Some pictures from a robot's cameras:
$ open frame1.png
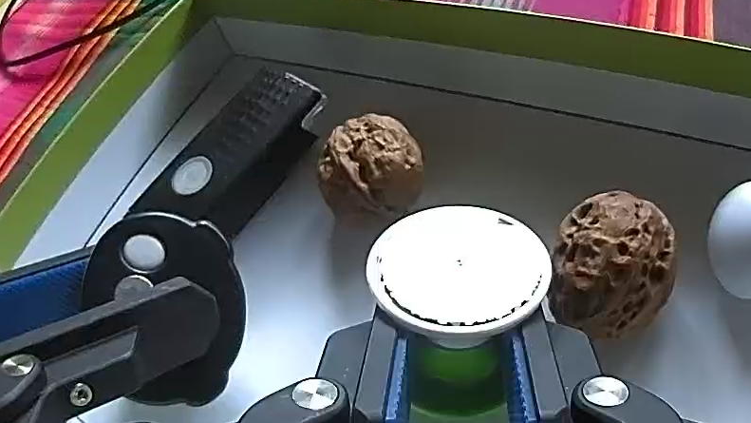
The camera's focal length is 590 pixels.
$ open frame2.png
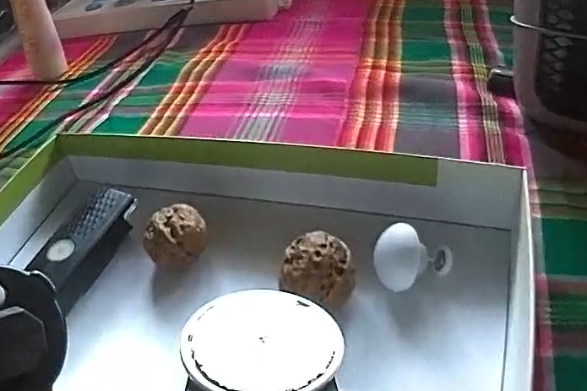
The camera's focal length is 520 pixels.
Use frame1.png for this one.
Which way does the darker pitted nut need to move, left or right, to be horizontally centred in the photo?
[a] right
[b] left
b
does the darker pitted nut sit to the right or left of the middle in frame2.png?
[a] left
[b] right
a
